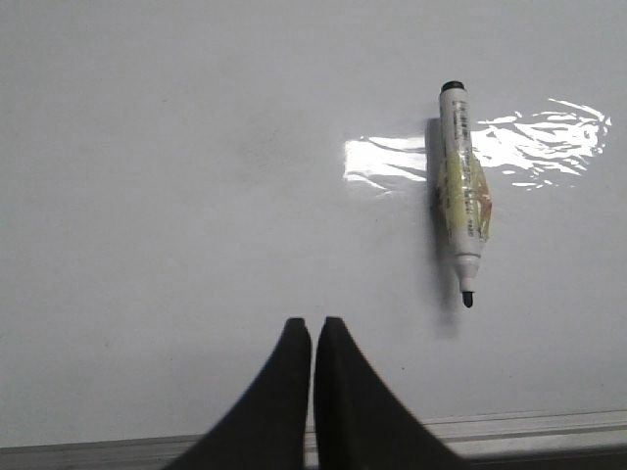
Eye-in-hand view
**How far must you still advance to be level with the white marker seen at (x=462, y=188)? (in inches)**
about 5.8in

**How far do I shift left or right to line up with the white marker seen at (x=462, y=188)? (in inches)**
right 3.2in

